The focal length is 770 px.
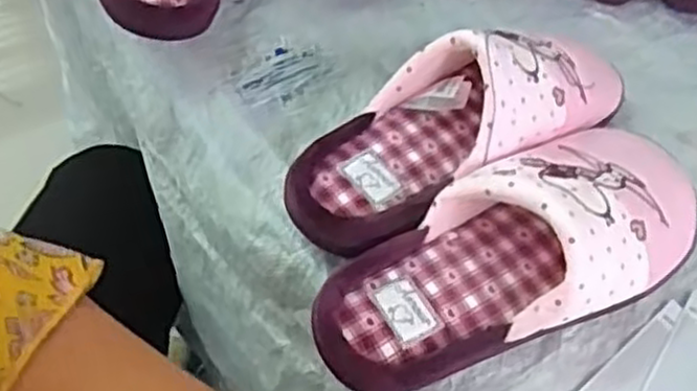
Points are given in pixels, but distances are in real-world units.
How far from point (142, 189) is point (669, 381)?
17.27 inches

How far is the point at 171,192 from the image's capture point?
53.6 centimetres

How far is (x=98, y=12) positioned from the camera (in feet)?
1.870

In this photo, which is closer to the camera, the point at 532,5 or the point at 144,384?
the point at 144,384

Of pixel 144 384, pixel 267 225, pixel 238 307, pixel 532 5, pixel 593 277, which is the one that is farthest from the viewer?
pixel 532 5

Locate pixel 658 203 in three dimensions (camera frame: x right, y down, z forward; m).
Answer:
(0.172, 0.004, 0.421)

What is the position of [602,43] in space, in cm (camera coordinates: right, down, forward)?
(19.0, -11.4, 57.1)

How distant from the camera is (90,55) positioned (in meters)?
0.614

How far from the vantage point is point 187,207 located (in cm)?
52.9

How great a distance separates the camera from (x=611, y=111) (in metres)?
0.494

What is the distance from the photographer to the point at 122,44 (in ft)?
1.792

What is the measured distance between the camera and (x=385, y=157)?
453 millimetres

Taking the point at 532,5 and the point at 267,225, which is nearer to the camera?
the point at 267,225

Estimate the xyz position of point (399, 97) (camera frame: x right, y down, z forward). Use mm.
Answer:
(31, -60, 470)

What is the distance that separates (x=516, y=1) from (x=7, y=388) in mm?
448

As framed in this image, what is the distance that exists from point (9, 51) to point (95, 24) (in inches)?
27.42

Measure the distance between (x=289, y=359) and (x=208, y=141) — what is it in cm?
14.8

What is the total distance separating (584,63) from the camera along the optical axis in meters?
0.494

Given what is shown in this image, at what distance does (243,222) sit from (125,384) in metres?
0.193

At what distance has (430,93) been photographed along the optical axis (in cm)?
47.0

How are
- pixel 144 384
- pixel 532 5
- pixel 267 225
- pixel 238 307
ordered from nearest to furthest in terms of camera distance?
pixel 144 384 → pixel 267 225 → pixel 238 307 → pixel 532 5

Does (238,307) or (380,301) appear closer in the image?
(380,301)

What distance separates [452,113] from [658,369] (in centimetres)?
19.1
